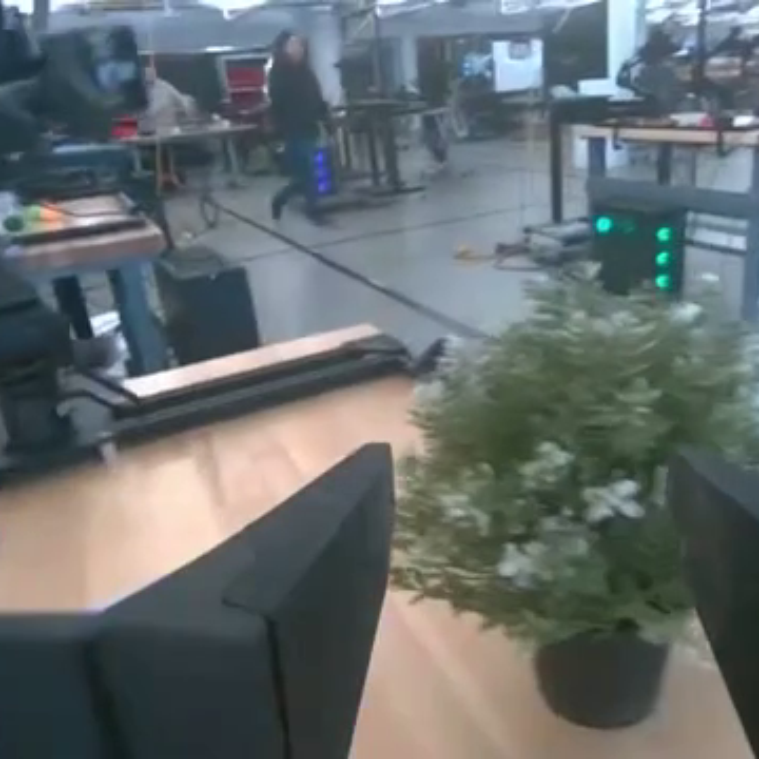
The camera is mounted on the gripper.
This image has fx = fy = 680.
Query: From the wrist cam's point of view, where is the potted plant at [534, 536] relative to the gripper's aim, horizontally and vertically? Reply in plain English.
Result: 20 millimeters right and 93 millimeters down should do it.
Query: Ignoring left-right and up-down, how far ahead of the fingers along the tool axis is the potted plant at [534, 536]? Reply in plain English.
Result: Estimated 124 millimeters.
